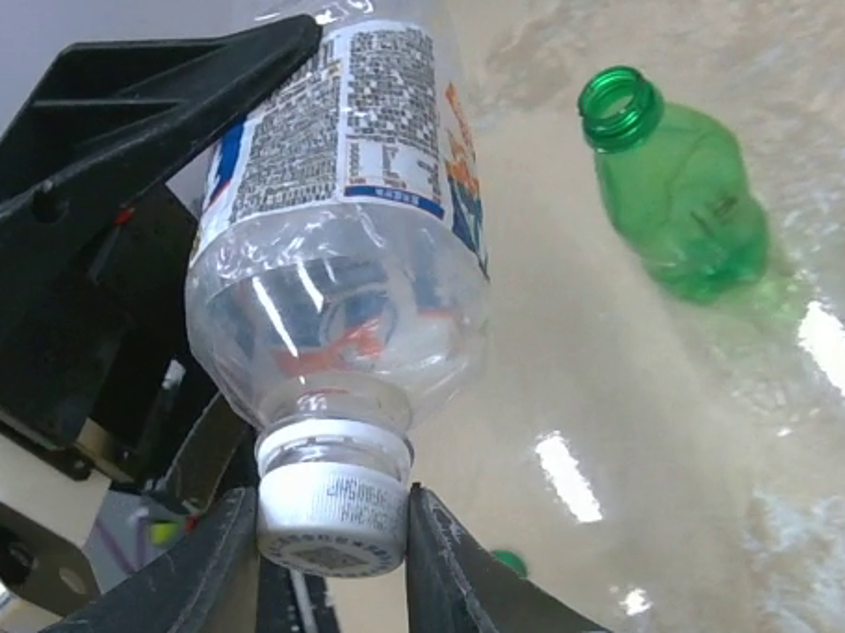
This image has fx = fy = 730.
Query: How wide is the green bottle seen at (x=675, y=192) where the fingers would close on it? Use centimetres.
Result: 5.9
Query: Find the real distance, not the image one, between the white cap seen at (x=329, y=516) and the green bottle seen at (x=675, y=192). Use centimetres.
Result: 25.4
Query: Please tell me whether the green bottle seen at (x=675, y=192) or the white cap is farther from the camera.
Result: green bottle
